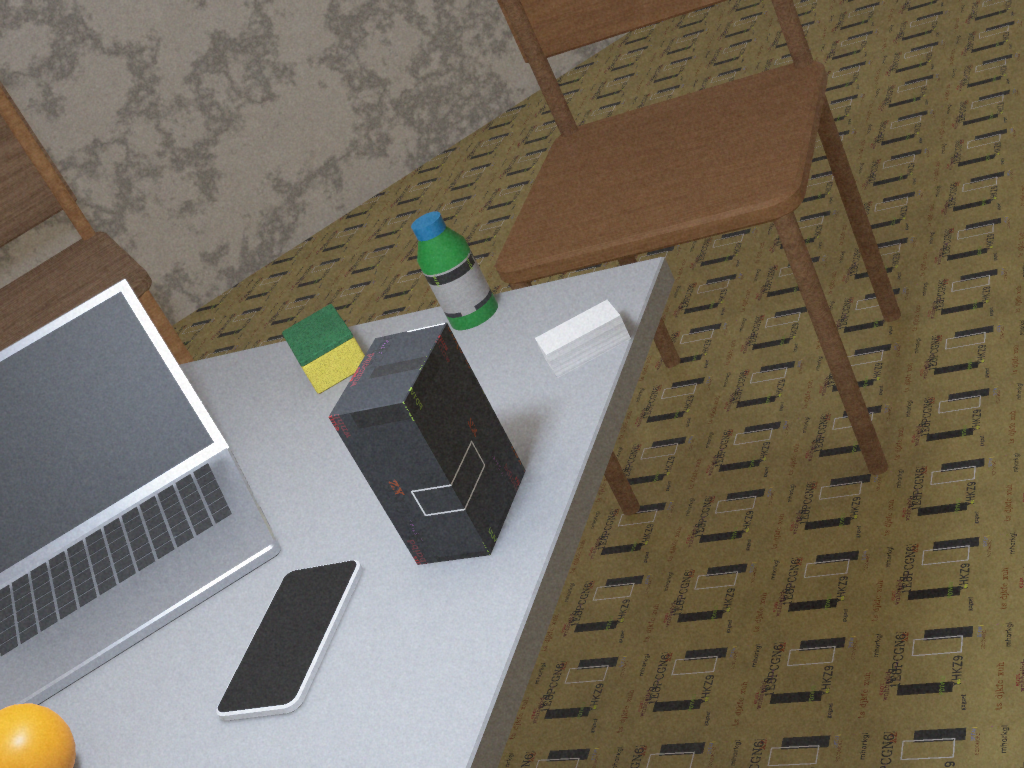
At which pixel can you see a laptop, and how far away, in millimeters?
(108, 497), 1368 millimeters

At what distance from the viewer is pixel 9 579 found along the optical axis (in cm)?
135.1

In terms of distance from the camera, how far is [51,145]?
339.1cm

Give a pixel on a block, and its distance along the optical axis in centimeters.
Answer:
(583, 338), 124.6 centimeters

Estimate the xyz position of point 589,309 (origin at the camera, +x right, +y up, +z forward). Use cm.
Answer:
(6.7, 6.5, 127.6)

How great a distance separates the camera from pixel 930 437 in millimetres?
2080

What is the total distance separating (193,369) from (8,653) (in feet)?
1.43

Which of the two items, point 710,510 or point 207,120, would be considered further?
point 207,120

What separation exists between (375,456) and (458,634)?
14.0 centimetres

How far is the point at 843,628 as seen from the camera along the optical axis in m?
1.85

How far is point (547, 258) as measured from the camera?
6.493 feet

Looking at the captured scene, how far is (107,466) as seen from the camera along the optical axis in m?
1.37

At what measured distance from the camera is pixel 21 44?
10.820 ft

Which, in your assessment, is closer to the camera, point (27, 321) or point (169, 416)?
point (169, 416)

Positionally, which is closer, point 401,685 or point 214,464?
point 401,685

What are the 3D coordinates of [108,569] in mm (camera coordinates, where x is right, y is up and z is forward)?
(-353, -162, 1286)

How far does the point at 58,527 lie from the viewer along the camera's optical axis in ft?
4.46

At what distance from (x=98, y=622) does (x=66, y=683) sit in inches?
2.39

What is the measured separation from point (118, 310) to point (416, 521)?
46.6 cm
